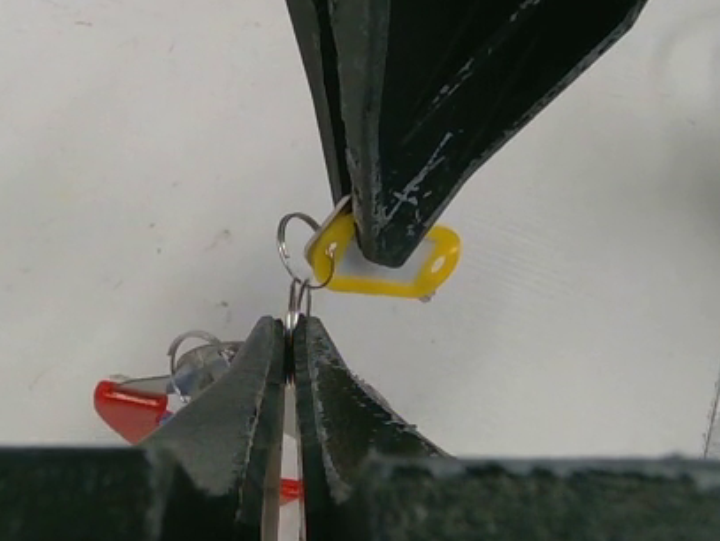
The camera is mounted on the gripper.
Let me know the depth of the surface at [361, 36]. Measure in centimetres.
12
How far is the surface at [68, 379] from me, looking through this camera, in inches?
12
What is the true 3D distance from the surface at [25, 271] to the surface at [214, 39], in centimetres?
20
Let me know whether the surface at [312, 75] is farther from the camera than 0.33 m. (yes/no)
no
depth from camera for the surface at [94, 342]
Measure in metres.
0.31
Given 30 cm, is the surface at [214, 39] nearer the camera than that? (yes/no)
no
